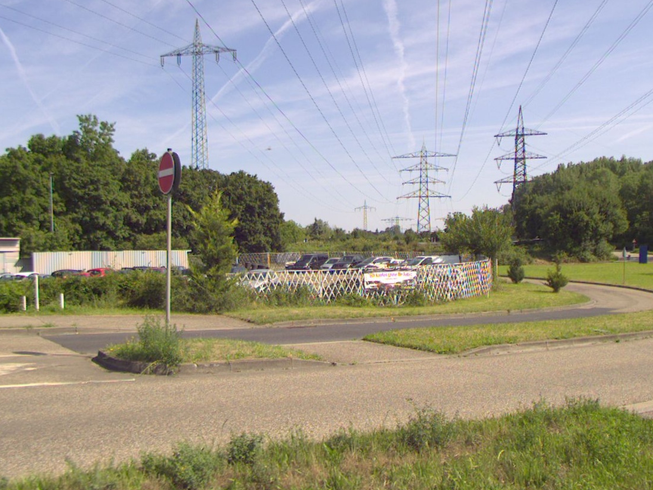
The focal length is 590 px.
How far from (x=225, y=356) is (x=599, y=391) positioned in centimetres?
490

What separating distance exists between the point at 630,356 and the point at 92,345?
969 centimetres

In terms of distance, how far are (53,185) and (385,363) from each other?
7430cm

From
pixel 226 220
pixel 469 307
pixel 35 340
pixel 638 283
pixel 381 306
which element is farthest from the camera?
pixel 638 283

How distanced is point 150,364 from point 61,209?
73506 millimetres

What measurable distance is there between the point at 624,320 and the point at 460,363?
1067cm

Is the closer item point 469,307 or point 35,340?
point 35,340

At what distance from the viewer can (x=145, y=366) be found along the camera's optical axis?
25.3 ft

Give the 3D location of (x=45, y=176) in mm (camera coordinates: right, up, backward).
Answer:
(-35548, 8215, -73132)

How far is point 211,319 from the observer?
16.1 meters

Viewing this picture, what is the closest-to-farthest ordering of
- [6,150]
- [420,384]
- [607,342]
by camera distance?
[420,384] → [607,342] → [6,150]

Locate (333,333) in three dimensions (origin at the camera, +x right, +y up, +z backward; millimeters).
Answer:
(150, -2027, -13820)

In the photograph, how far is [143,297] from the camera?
1992 cm

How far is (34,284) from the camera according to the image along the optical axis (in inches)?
742

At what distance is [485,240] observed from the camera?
35.5 m

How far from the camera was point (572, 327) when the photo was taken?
1485 cm

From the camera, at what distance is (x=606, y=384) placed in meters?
7.97

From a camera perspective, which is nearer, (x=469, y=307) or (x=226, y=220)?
(x=226, y=220)

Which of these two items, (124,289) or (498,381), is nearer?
(498,381)

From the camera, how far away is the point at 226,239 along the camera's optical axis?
63.9 ft

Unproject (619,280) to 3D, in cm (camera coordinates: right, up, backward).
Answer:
(2376, -283, -4851)

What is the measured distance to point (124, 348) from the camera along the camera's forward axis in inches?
320

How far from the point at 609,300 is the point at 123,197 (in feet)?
205
